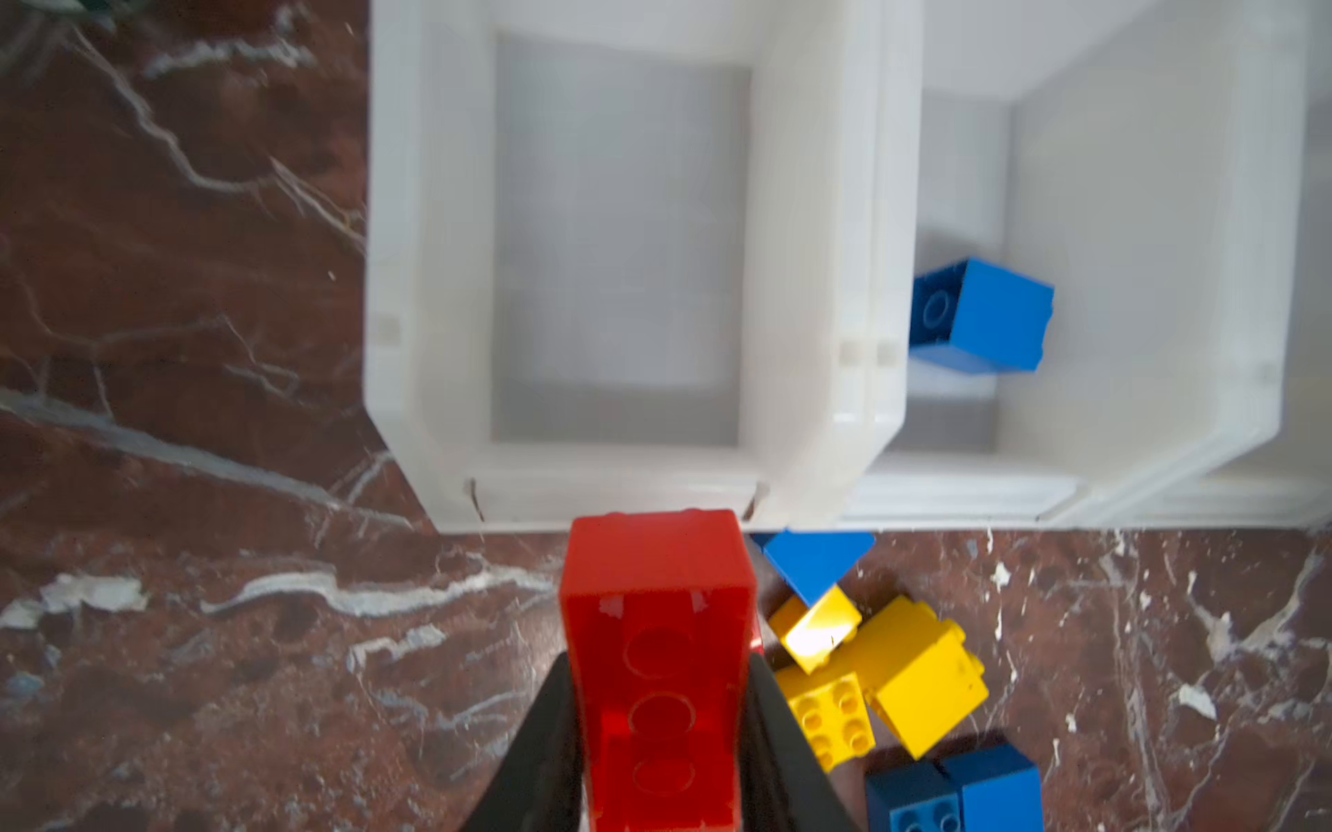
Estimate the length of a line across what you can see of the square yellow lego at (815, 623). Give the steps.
True size ≈ 3.2 cm
Edges: (786, 648), (847, 598)
Size in pixels = √((847 − 786)² + (648 − 598)²) = 79 px
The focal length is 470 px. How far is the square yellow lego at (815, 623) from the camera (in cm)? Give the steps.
Depth = focal length × true size ÷ size in pixels = 470 × 3.2 ÷ 79 = 19.0 cm
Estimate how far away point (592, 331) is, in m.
0.18
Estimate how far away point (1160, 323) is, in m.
0.15
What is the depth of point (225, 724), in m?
0.18
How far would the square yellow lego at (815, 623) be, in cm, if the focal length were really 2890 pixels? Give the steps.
Depth = focal length × true size ÷ size in pixels = 2890 × 3.2 ÷ 79 = 117.1 cm
